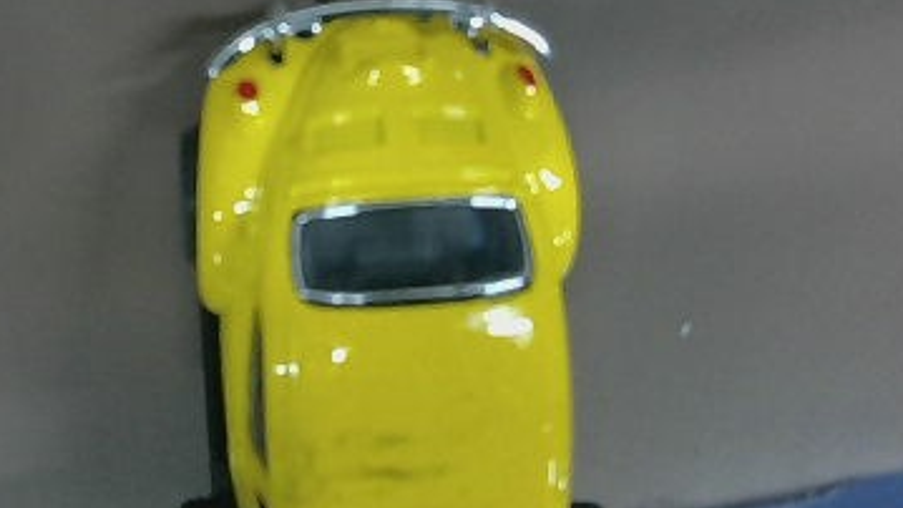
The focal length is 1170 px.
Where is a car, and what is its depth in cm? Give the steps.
Location: (388, 212)
Opposite edges: (217, 374), (569, 374)
Span in pixels = 569 - 217 = 352 px
Real span ≈ 4.0 cm
Distance from the camera = focal length * real span / span in pixels = 1170 * 4.0 / 352 = 13.3 cm
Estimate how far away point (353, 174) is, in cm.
12.9
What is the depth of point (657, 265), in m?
0.17
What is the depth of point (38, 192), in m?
0.15
